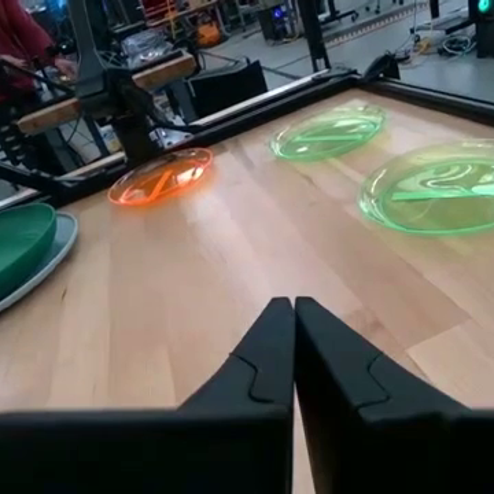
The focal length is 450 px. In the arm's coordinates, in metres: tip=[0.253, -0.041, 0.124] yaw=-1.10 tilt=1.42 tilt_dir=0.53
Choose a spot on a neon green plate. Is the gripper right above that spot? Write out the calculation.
Neon green plate: pixel (459, 187)
Going straight down, the gripper lands: below the image
Gap right in the image ~ 0.141 m
Gap up in the image ~ 0.290 m
Image right, in the arm's axes = (cos(yaw), sin(yaw)) = (cos(-1.10), sin(-1.10)) = (0.454, -0.891)
Image up, in the arm's axes = (-sin(yaw), cos(yaw)) = (0.891, 0.454)
Move = gap right * image right + gap up * image up = 0.141 * (0.454, -0.891) + 0.290 * (0.891, 0.454) = (0.322, 0.006) m
New position = tip + move = (0.253, -0.041) + (0.322, 0.006) = (0.575, -0.035) m
Length of the move = sqrt(0.322**2 + 0.006**2) = 0.322 m
Lined up (within 0.02 m)? 0.322 >= 0.02, so no
